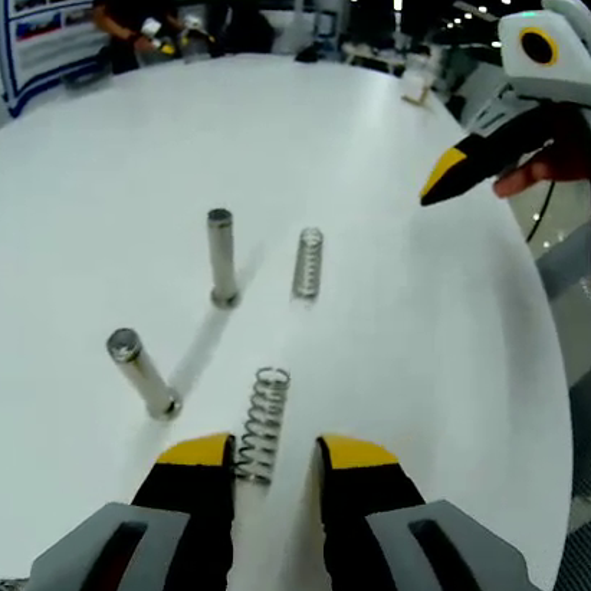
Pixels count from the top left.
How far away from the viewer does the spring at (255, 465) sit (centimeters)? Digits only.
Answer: 11.5
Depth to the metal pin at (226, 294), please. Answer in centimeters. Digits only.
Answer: 16.4
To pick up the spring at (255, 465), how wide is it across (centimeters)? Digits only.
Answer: 1.6
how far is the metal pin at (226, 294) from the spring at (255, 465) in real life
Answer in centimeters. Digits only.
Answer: 8.9
